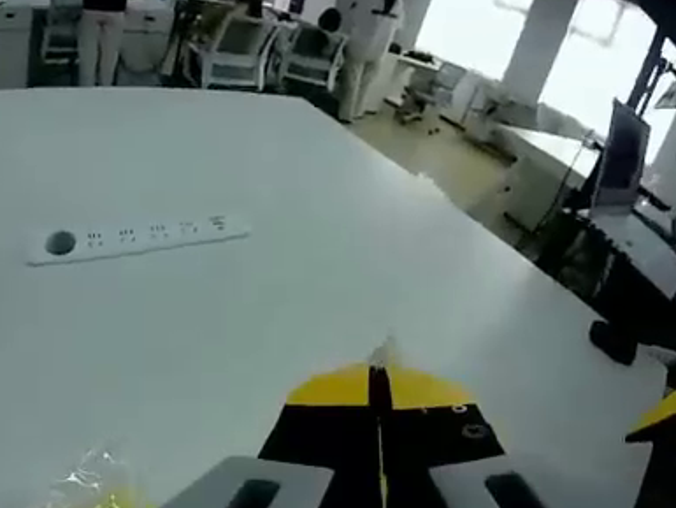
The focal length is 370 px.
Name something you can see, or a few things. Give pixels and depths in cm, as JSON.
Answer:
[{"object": "table", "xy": [338, 261], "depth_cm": 49.2}, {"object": "white power strip", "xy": [143, 238], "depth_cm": 40.8}]

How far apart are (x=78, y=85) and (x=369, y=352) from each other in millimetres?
2761

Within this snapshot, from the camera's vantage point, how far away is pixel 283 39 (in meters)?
2.652

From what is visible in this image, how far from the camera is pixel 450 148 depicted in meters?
3.905

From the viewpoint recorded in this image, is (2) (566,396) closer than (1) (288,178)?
Yes

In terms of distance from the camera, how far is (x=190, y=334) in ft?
1.090

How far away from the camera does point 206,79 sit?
2180mm

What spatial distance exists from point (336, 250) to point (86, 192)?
36.6 cm

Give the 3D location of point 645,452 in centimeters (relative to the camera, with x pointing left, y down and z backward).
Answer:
(-37.2, 28.2, -30.1)

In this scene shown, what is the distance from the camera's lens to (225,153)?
2.100ft

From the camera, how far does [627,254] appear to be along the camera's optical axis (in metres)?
0.539

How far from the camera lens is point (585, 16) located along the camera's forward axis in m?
3.065

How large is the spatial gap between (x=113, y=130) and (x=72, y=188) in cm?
21.2

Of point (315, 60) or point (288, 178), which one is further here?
point (315, 60)

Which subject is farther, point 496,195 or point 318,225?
point 496,195

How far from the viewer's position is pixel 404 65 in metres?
3.982

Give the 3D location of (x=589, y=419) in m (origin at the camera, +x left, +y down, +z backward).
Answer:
(-0.295, 0.221, -0.349)

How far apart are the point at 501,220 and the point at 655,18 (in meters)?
2.448
